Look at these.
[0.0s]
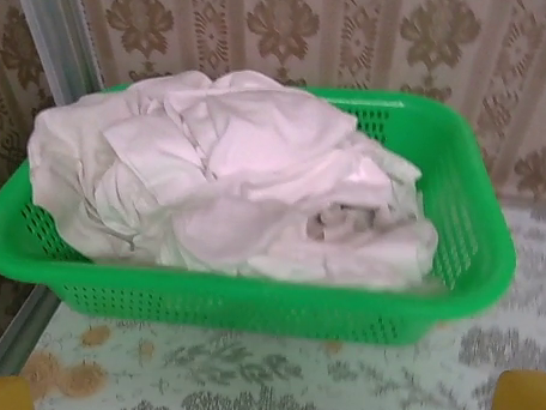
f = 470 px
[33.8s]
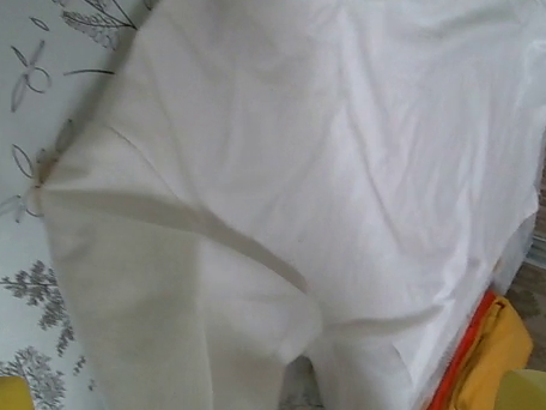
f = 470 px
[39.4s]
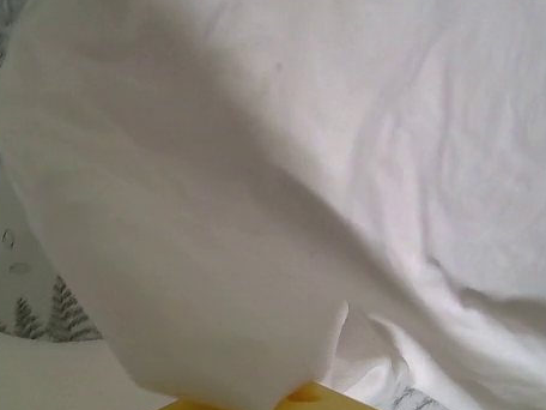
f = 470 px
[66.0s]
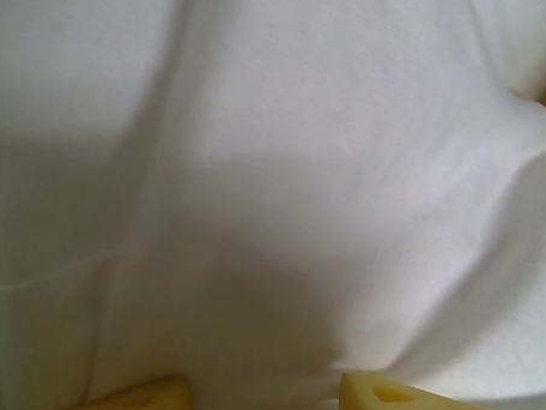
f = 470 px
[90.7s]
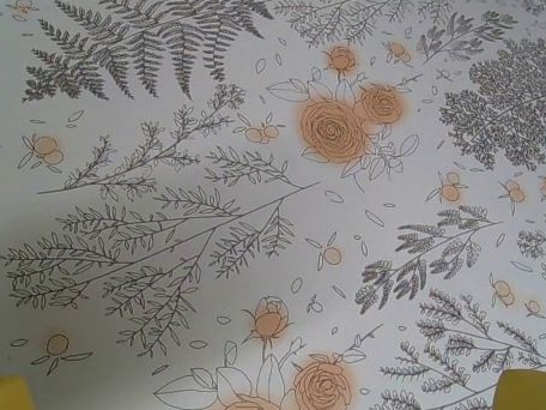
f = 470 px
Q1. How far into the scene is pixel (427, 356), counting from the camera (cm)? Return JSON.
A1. {"estimate_cm": 22.6}

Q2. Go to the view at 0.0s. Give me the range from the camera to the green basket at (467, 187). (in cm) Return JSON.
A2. {"estimate_cm": 36.4}

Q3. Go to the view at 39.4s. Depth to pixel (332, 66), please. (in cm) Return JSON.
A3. {"estimate_cm": 22.1}

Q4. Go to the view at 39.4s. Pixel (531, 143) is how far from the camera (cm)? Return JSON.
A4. {"estimate_cm": 33.9}

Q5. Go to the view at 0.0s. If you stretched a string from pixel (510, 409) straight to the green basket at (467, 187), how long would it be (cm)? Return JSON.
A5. {"estimate_cm": 29.9}

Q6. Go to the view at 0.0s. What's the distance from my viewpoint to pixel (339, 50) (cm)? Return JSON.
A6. {"estimate_cm": 45.2}

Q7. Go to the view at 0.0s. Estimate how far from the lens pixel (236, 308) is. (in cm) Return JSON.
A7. {"estimate_cm": 32.5}

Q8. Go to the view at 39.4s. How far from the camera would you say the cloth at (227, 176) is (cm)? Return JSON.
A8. {"estimate_cm": 20.9}

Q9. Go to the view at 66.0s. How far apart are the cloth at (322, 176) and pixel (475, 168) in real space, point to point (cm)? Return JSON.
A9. {"estimate_cm": 4.9}

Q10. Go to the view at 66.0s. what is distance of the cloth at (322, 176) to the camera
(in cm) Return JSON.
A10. {"estimate_cm": 10.0}

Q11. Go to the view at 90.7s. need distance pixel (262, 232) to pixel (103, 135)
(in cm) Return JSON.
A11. {"estimate_cm": 9.2}

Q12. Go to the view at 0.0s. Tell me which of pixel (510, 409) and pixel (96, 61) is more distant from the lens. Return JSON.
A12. {"estimate": "pixel (96, 61)"}

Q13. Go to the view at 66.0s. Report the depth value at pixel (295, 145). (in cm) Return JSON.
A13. {"estimate_cm": 9.6}

